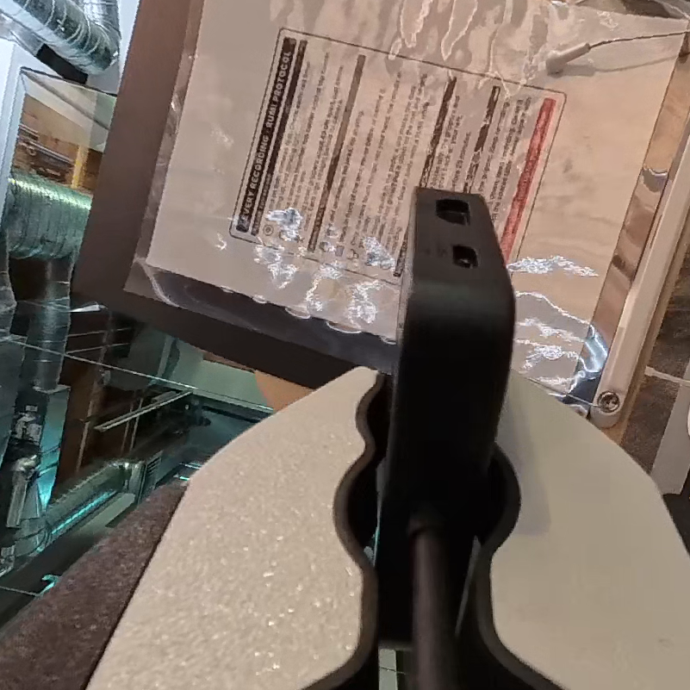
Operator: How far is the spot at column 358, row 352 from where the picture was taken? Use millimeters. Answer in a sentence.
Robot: The spot at column 358, row 352 sits 431 millimeters from the camera.
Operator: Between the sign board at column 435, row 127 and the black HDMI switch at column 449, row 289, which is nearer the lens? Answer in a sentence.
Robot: Between the sign board at column 435, row 127 and the black HDMI switch at column 449, row 289, the nearer to the camera turns out to be the black HDMI switch.
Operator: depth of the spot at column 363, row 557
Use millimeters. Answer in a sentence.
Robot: The spot at column 363, row 557 appears at a camera distance of 82 millimeters.
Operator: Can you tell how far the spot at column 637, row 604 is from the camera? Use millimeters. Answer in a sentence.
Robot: Looking through the camera, the spot at column 637, row 604 is about 71 millimeters away.
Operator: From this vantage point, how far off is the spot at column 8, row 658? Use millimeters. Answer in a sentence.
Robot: Looking through the camera, the spot at column 8, row 658 is about 72 millimeters away.
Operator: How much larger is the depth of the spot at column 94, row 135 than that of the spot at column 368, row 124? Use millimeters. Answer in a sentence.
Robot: From the viewpoint, the spot at column 94, row 135 is farther than the spot at column 368, row 124 by approximately 3265 millimeters.
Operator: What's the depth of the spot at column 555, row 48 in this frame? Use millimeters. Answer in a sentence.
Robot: The distance between the camera and the spot at column 555, row 48 comes out to 392 millimeters.
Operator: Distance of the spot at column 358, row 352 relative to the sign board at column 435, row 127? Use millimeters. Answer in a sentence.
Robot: A string stretched from the sign board at column 435, row 127 to the spot at column 358, row 352 would measure 139 millimeters.
